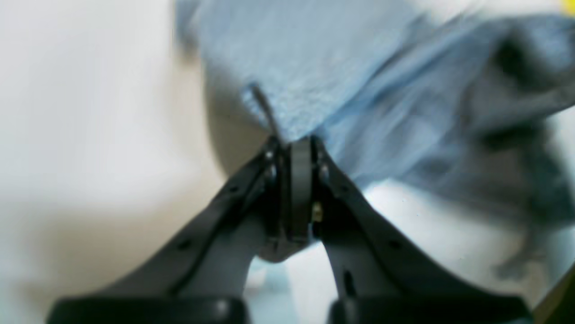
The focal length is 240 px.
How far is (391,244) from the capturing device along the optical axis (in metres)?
0.060

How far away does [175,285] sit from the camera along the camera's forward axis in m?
0.049

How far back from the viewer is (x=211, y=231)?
0.212 ft

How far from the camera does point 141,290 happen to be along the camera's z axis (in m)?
0.048

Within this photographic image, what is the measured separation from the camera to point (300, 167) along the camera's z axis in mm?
99

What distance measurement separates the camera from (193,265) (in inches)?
2.15

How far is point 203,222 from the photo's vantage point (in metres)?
0.068
